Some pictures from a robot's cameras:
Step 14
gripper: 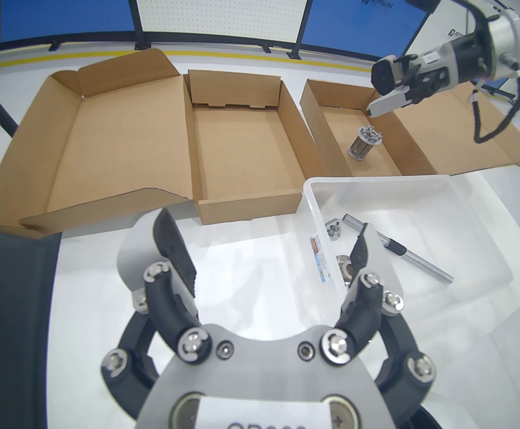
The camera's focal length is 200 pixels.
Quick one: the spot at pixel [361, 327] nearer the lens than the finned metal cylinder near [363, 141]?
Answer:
yep
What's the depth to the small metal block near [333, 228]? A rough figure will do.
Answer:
Somewhere near 339 millimeters.
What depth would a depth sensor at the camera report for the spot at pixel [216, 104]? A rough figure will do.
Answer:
About 437 millimeters from the camera.
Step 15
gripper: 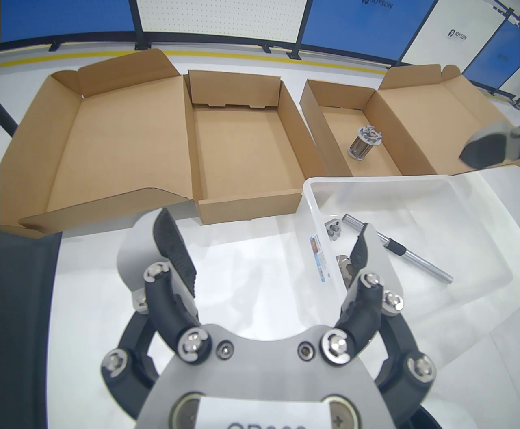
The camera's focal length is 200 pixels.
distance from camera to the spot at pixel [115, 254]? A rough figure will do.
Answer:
Its depth is about 272 millimeters.
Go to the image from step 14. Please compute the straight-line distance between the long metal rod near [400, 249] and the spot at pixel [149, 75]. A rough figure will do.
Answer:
Straight line: 577 millimeters.
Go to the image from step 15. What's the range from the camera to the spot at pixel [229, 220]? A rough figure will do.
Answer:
Depth: 317 millimeters.
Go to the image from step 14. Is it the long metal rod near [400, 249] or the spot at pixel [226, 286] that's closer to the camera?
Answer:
That would be the spot at pixel [226, 286].
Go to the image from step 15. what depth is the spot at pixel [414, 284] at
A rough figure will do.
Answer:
About 321 millimeters from the camera.
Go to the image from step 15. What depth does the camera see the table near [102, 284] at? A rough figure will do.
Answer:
Around 252 millimeters.
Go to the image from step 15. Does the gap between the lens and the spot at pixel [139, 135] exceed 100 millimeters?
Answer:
yep
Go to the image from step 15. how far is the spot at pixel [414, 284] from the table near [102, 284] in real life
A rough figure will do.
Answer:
My estimate is 485 millimeters.
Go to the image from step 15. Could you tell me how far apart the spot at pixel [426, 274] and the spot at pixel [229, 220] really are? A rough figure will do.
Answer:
It's about 363 millimeters.
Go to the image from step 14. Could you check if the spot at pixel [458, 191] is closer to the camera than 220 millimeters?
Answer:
nope
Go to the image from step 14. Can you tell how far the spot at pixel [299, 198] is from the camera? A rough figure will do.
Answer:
I'd say 305 millimeters.
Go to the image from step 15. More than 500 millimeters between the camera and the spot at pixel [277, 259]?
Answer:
nope
